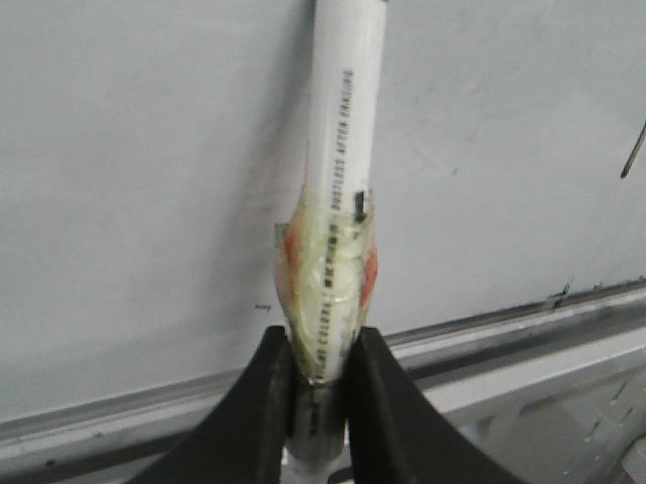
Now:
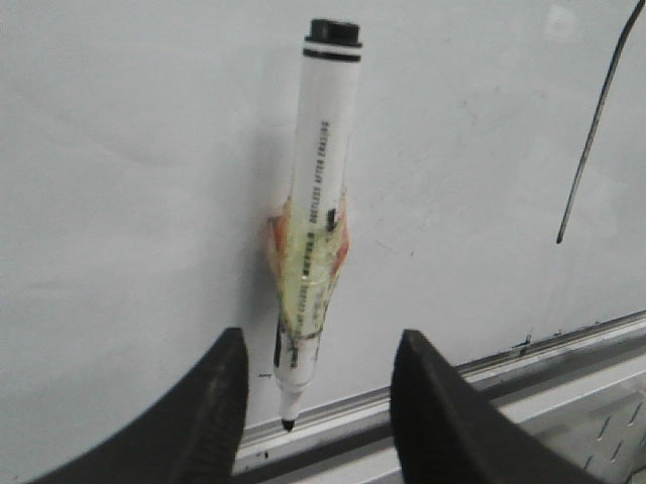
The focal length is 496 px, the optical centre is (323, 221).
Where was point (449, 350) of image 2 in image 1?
[479, 294]
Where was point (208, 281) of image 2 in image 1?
[197, 178]
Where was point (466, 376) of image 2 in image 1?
[489, 329]
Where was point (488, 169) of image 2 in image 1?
[562, 70]
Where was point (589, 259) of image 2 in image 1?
out of view
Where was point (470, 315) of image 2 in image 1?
[509, 255]
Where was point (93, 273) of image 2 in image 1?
[38, 147]
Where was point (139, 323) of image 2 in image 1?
[105, 223]
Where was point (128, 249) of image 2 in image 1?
[87, 118]
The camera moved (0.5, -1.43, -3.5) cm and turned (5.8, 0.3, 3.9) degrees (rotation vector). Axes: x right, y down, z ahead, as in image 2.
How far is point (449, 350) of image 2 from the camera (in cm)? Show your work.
Same point in image 1: (479, 294)
Lens distortion: small
Corrected for the turn = (479, 294) rotated by (-5.8, -0.3, -3.9) degrees = (486, 335)
Disparity in x = 486 - 449 = 37 px
Pixels from centre = 486 - 323 = 163 px
Depth = (focal length * move right - pixels from centre * move ahead) / disparity = (496 * 0.5 - 163 * (-3.5)) / 37 = (248 - (-570.5)) / 37 = 818.5 / 37 = 22.1 cm
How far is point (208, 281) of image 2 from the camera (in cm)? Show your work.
Same point in image 1: (197, 178)
Lens distortion: small
Corrected for the turn = (197, 178) rotated by (-5.8, -0.3, -3.9) degrees = (194, 237)
Disparity in y = 237 - 281 = -44 px
Pixels from centre = 237 - 221 = 16 px
Depth = (focal length * move down - pixels from centre * move ahead) / disparity = (496 * (-1.43) - 16 * (-3.5)) / (-44) = (-709.28 - (-56)) / (-44) = -653.28 / (-44) = 14.8 cm
